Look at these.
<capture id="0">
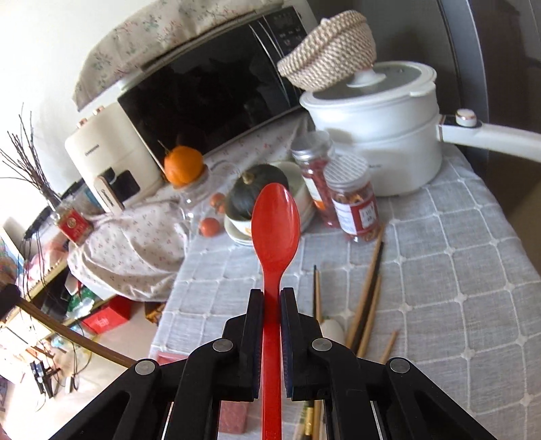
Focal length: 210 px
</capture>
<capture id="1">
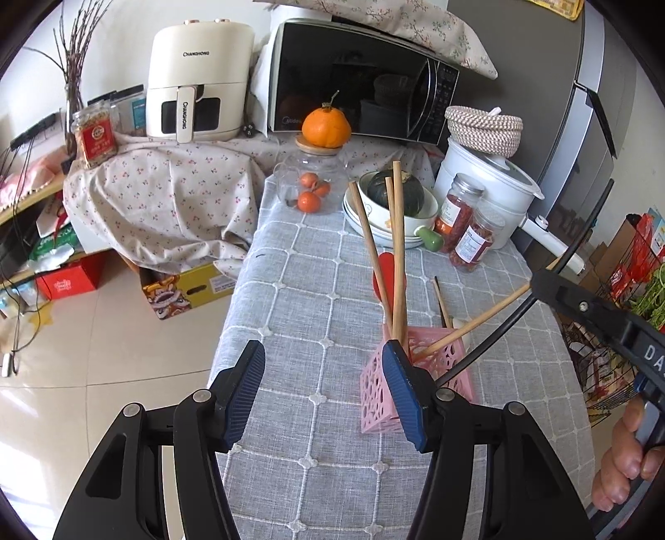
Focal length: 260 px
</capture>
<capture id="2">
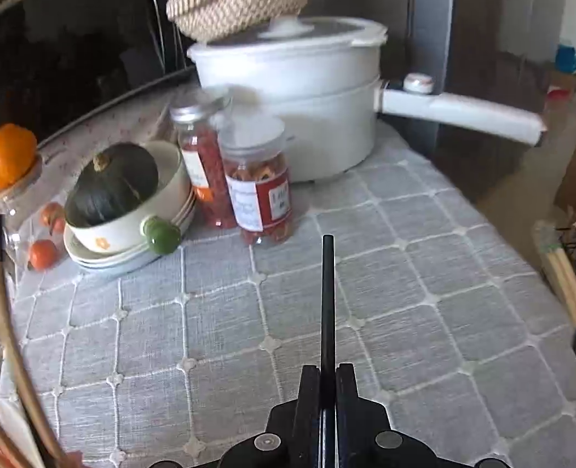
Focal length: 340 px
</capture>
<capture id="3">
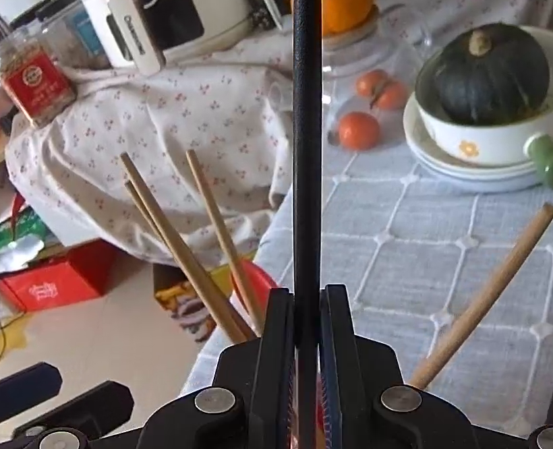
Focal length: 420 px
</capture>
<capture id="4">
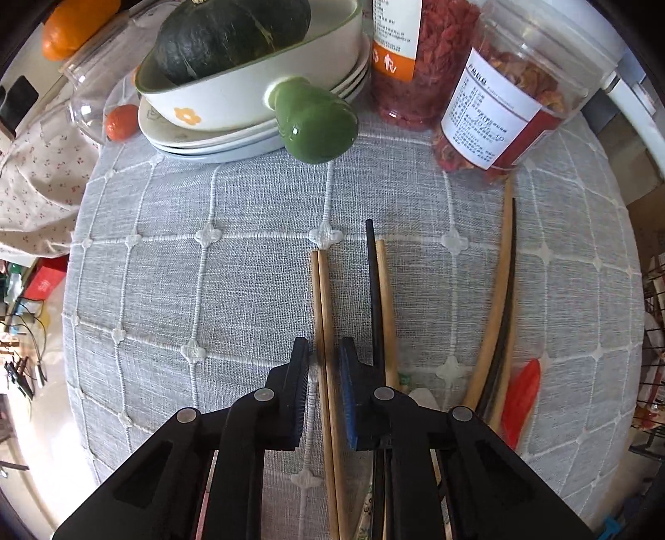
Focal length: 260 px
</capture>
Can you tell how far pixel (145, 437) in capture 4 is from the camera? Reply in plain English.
Estimated at 125 millimeters.
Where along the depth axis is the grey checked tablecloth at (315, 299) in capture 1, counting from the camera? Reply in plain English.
Depth: 334 millimeters.
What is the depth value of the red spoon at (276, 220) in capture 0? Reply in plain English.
Maybe 124 millimeters.
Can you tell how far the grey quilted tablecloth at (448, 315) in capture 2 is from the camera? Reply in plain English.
Depth: 258 millimeters.
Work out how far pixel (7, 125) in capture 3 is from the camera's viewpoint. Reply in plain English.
Looks like 808 millimeters.
